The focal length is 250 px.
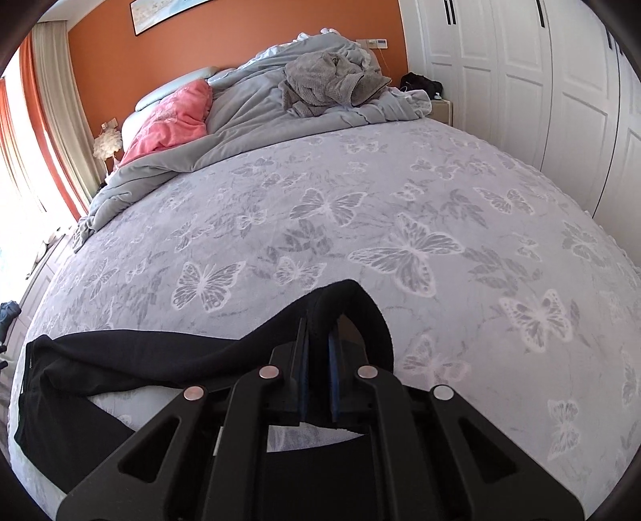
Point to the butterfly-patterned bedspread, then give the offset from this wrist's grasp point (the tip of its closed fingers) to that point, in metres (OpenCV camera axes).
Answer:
(401, 200), offset (0.154, -0.150, 0.313)

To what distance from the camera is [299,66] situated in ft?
2.85

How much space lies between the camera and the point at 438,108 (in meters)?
1.42

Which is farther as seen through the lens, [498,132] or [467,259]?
[498,132]

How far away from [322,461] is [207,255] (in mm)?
375

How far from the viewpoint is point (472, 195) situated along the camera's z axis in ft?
1.39

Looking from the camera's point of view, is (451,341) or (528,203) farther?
(528,203)

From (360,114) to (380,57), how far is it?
47.03 inches

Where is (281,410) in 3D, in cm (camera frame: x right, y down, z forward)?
(-1.1, 4.4, 6.3)

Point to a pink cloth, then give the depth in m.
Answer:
[172,120], 0.841 m

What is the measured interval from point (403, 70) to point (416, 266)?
2.04m

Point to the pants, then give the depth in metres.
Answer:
[120, 361], 0.247 metres

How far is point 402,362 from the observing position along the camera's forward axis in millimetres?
230

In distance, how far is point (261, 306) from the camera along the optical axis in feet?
1.04

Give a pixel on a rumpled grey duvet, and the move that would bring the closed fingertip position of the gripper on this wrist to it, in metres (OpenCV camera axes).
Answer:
(257, 100), offset (-0.299, -0.804, 0.852)

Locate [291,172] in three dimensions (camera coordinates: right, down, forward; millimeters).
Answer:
(-74, -235, 625)

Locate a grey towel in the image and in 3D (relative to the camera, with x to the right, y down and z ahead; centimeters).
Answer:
(333, 84), at (5.7, -71.6, 82.1)

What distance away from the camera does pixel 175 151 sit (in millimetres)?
784

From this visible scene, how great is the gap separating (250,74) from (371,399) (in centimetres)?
154.4

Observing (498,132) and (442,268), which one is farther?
(498,132)

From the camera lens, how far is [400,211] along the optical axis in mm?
418

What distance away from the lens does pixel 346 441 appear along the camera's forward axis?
0.18m
